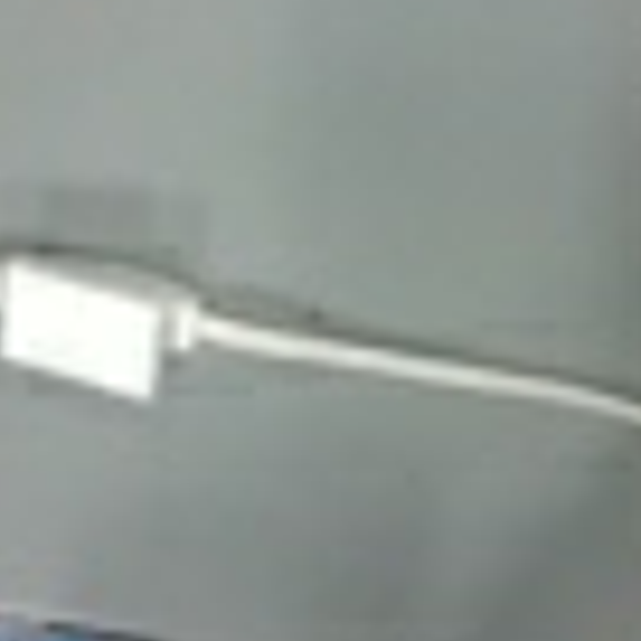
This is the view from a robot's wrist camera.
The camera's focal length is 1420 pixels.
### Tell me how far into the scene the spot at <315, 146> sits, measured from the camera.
The camera is 395 mm from the spot at <315, 146>.

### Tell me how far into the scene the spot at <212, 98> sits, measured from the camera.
The camera is 391 mm from the spot at <212, 98>.

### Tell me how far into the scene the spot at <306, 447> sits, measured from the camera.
The camera is 438 mm from the spot at <306, 447>.

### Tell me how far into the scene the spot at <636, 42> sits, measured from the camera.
The camera is 376 mm from the spot at <636, 42>.

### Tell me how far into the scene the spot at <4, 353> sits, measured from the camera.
The camera is 403 mm from the spot at <4, 353>.

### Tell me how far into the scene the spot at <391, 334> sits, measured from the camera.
The camera is 419 mm from the spot at <391, 334>.

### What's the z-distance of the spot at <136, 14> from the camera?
It's 383 mm away.

